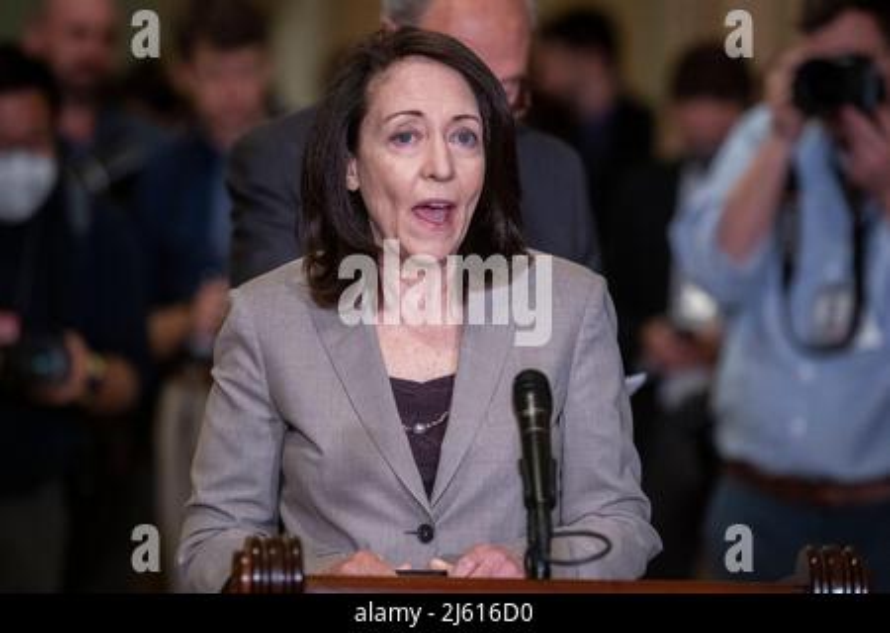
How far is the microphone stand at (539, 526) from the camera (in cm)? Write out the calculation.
Opposite edges: (544, 459), (544, 580)
Actual size ≈ 13.2 cm
Apparent size = 580 − 459 = 121 px
Focal length ≈ 4510 px
Depth = focal length × actual size / apparent size = 4510 × 13.2 / 121 = 492.0 cm
